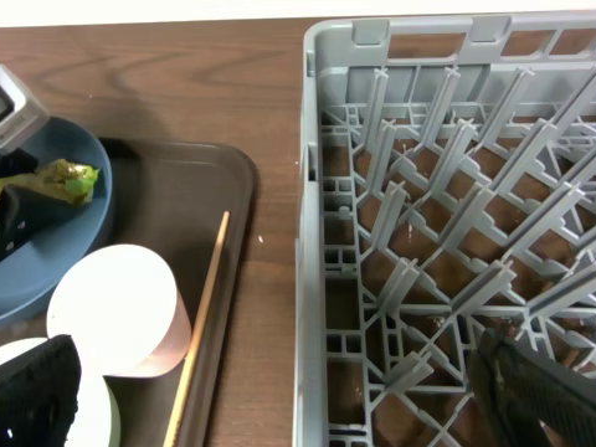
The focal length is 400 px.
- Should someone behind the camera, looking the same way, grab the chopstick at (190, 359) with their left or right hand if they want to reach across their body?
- Right
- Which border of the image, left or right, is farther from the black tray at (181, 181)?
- Right
